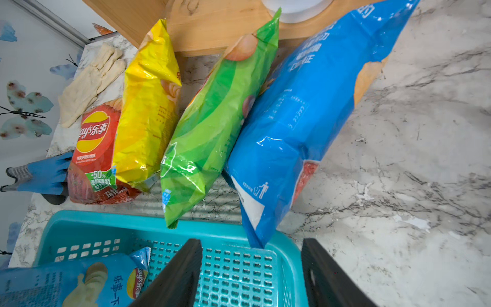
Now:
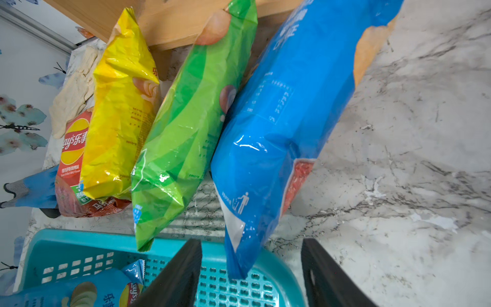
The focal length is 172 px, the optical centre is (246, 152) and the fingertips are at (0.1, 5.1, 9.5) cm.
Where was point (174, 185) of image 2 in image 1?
[199, 175]
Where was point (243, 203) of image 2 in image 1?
[263, 191]
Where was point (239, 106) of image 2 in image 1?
[256, 113]
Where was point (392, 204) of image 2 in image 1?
[378, 206]
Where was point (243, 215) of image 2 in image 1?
[263, 199]
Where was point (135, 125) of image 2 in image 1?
[160, 121]
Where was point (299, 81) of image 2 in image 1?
[313, 98]
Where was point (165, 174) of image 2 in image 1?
[192, 164]
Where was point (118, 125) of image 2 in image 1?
[147, 120]
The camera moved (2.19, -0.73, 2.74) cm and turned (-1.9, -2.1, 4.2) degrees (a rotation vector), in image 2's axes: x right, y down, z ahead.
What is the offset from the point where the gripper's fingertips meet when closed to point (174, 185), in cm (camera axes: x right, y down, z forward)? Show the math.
In image 1: (199, 175)
Lens distortion: small
Without the rotation = (199, 175) rotated by (1.9, 2.1, -4.2) degrees = (207, 172)
Parallax in x = 207 - 174 = 33 px
Pixels from centre = 207 - 246 = -39 px
Depth = (focal length × move right - pixels from centre × move ahead) / parallax = (172 × 2.19 - (-39) × 2.74) / 33 = (376.68 - (-106.86)) / 33 = 483.54 / 33 = 14.7 cm
Right of the camera = (x - centre x) × depth / focal length = (174 - 246) × 14.7 / 172 = -6.2 cm
Down from the camera = (y - centre y) × depth / focal length = (185 - 152) × 14.7 / 172 = 2.8 cm
Offset = (right, down, depth) - fingertips = (-6.2, 2.8, 14.7) - (0.1, 5.1, 9.5) = (-6.3, -2.3, 5.2) cm
If I closed now, would that point be between the fingertips? no
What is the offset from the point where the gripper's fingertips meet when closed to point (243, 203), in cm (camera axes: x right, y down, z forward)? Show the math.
In image 1: (263, 191)
Lens distortion: small
Without the rotation = (263, 191) rotated by (1.9, 2.1, -4.2) degrees = (272, 184)
Parallax in x = 272 - 243 = 29 px
Pixels from centre = 272 - 246 = 26 px
Depth = (focal length × move right - pixels from centre × move ahead) / parallax = (172 × 2.19 - 26 × 2.74) / 29 = (376.68 - 71.24) / 29 = 305.44 / 29 = 10.5 cm
Right of the camera = (x - centre x) × depth / focal length = (243 - 246) × 10.5 / 172 = -0.2 cm
Down from the camera = (y - centre y) × depth / focal length = (203 - 152) × 10.5 / 172 = 3.1 cm
Offset = (right, down, depth) - fingertips = (-0.2, 3.1, 10.5) - (0.1, 5.1, 9.5) = (-0.3, -2.0, 1.0) cm
If I closed now, would that point be between the fingertips? no
